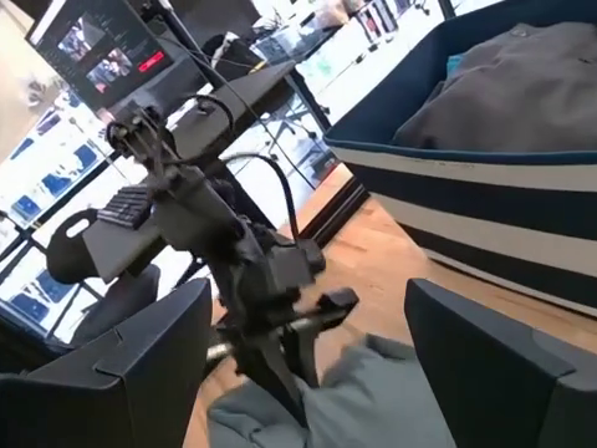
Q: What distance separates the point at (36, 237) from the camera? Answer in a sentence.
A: The camera depth at the point at (36, 237) is 2.99 meters.
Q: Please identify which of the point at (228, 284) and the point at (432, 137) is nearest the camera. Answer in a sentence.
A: Depth-wise, of the point at (228, 284) and the point at (432, 137), the nearer is the point at (228, 284).
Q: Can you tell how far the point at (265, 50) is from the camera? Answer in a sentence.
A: The range from the camera to the point at (265, 50) is 2.60 meters.
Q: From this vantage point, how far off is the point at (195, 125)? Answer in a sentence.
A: The camera is separated from the point at (195, 125) by 1.29 meters.
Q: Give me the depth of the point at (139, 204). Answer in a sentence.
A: Looking through the camera, the point at (139, 204) is about 1.17 meters away.
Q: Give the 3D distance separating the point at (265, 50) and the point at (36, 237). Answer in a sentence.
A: The segment joining the point at (265, 50) and the point at (36, 237) has a length of 2.23 meters.
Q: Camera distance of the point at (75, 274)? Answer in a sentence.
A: From the viewpoint of this photo, the point at (75, 274) is 1.74 meters away.
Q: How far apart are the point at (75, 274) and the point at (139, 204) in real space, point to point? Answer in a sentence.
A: As the crow flies, the point at (75, 274) to the point at (139, 204) is 0.83 meters.
